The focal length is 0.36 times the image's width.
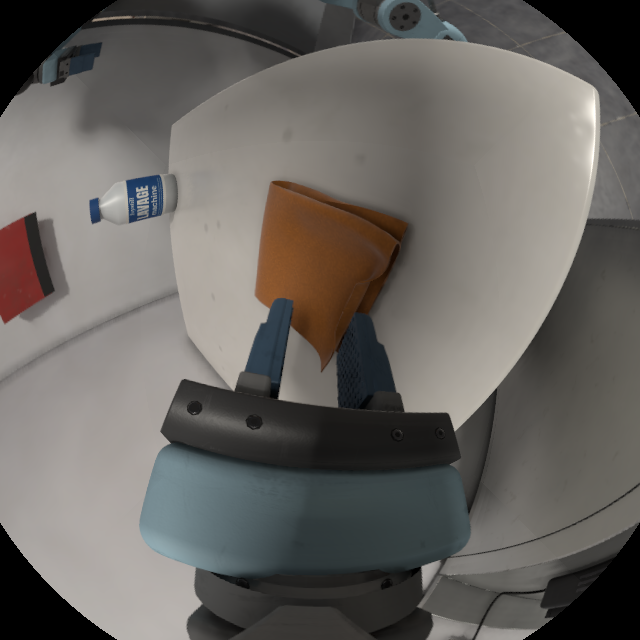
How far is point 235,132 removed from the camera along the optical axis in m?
0.178

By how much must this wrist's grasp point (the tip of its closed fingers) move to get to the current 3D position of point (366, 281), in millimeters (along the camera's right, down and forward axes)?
(31, -31, 9)

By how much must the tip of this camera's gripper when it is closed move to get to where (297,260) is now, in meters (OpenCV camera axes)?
(-0.017, -0.055, 0.051)

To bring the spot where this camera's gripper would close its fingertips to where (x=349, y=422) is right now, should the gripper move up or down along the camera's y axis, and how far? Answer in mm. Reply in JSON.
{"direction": "down", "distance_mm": 24}

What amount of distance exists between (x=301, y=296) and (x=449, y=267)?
12.0cm

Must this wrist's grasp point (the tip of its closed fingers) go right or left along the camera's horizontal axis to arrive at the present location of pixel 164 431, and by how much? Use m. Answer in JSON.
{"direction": "left", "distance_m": 0.040}

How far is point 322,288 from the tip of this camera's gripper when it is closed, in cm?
5.7

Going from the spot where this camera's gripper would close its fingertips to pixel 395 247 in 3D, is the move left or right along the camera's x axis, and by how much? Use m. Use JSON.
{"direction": "right", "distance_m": 0.046}

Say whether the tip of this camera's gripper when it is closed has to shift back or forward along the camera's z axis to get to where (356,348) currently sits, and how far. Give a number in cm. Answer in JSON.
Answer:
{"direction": "back", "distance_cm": 2.5}

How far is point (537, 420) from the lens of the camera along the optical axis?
10.24 inches

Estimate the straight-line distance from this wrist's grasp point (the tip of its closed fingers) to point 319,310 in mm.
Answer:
55

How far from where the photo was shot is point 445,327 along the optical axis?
0.129 metres

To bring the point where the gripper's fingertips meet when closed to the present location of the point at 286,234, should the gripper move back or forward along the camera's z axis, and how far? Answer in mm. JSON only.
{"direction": "forward", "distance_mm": 39}

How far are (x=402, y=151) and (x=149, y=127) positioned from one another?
78.1 centimetres

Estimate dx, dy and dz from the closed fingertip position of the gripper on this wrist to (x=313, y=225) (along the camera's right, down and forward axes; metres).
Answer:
(-0.003, -0.074, 0.021)

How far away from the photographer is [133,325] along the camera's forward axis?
57.3cm

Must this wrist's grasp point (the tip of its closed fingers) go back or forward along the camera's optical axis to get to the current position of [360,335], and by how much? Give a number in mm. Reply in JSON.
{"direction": "back", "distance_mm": 24}

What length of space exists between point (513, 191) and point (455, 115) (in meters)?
0.052

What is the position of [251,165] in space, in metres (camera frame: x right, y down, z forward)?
(-0.068, -0.152, 0.183)

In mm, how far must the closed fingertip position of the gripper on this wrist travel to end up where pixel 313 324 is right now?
57
